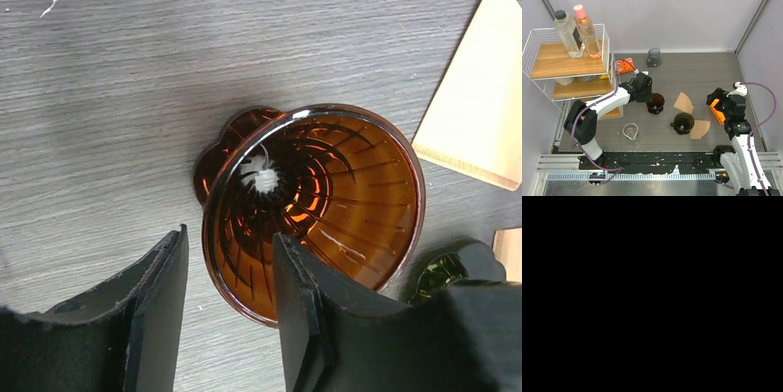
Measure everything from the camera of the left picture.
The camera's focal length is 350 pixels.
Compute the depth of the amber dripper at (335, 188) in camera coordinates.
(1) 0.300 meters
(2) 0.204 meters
(2)
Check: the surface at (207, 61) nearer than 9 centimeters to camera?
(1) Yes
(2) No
(2)
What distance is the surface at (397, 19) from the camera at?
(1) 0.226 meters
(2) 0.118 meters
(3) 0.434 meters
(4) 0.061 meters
(1)
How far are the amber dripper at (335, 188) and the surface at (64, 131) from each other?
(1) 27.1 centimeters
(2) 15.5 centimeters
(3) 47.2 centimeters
(2)
